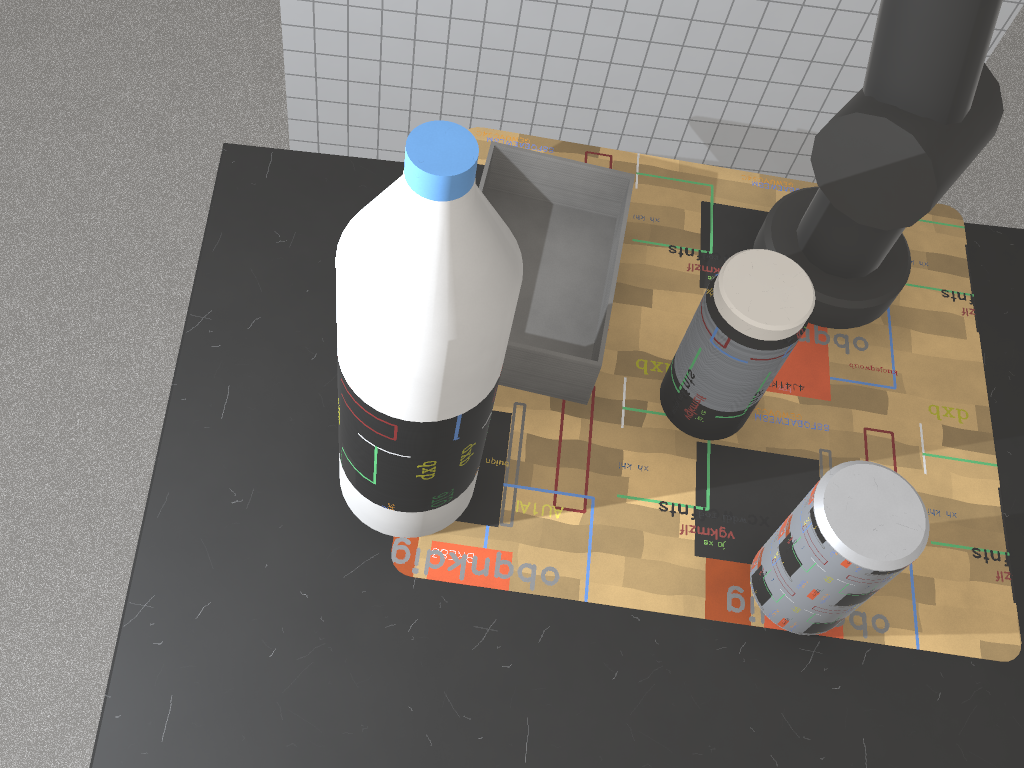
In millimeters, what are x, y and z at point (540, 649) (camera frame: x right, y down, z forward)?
(17, 161, 672)

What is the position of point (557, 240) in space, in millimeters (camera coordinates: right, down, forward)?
(34, -107, 827)

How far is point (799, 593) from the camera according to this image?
652 millimetres

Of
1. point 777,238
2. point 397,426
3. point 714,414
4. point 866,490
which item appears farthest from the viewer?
point 777,238

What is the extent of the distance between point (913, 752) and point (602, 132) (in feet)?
2.68

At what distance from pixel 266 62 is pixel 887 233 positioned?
5.459ft

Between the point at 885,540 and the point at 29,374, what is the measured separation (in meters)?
1.51

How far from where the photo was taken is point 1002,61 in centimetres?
243.4

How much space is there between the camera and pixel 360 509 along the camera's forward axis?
0.69m

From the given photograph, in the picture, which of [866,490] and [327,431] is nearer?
[866,490]

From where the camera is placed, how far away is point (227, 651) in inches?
25.52

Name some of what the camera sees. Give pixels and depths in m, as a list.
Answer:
- bottle [421, 336]: 0.496 m
- jar [736, 343]: 0.655 m

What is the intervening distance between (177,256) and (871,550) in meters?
1.55

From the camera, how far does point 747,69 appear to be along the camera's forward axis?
119.7cm

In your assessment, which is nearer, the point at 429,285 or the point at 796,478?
the point at 429,285

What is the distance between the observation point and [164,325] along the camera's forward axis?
183.5cm

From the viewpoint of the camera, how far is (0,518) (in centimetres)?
163.6

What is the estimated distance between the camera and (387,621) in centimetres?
66.9
